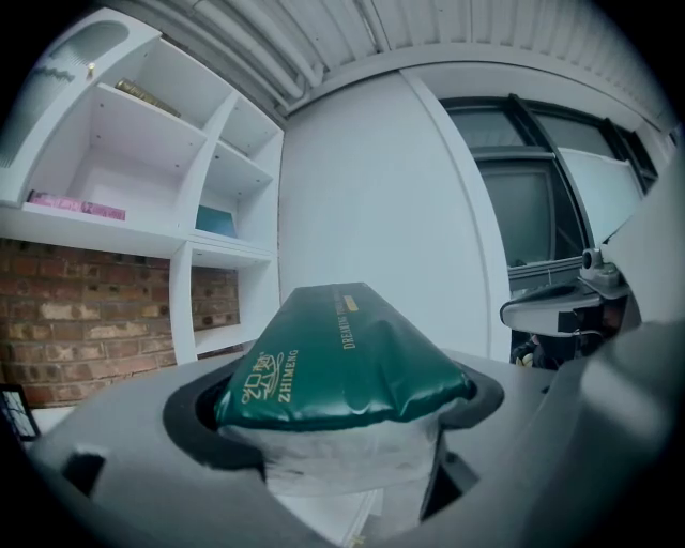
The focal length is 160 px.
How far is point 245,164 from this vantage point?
1.482 ft

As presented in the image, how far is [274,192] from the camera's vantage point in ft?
1.862

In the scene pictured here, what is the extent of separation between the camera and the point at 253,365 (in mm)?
65

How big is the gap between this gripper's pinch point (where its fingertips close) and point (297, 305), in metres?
0.059

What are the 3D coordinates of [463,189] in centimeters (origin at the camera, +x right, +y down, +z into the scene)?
(54.1, -37.5, 58.0)

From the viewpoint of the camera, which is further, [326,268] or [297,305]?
[326,268]

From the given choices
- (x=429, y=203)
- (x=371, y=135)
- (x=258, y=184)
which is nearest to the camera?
(x=258, y=184)

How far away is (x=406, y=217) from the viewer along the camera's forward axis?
691 mm

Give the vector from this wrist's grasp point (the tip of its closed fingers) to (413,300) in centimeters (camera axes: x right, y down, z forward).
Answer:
(29.5, 6.4, 55.2)

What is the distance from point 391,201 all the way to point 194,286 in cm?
93.6

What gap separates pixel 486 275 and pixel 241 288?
3.276ft

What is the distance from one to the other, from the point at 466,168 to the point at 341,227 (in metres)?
0.675

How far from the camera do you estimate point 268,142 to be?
622 mm

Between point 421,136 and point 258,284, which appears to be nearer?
point 258,284

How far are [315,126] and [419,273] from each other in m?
1.298

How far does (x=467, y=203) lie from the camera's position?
57.5 cm

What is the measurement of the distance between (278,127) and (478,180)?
38.00 inches

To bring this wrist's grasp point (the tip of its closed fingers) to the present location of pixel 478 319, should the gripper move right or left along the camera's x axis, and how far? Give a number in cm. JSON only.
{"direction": "right", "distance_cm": 54.6}

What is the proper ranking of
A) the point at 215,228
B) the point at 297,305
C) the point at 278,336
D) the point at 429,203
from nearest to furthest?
the point at 278,336 → the point at 297,305 → the point at 215,228 → the point at 429,203

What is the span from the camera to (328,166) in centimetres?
89.4

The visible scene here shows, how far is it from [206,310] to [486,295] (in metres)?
1.146

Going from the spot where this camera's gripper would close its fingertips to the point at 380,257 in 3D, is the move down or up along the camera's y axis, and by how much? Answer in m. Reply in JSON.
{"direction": "up", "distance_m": 0.126}

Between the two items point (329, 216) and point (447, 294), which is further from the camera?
point (329, 216)

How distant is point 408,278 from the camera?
677mm

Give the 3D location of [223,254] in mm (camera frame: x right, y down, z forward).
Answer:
(-327, -51, 377)

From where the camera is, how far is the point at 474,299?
0.550 meters

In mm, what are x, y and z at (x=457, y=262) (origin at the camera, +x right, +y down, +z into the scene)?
(472, -43, 589)
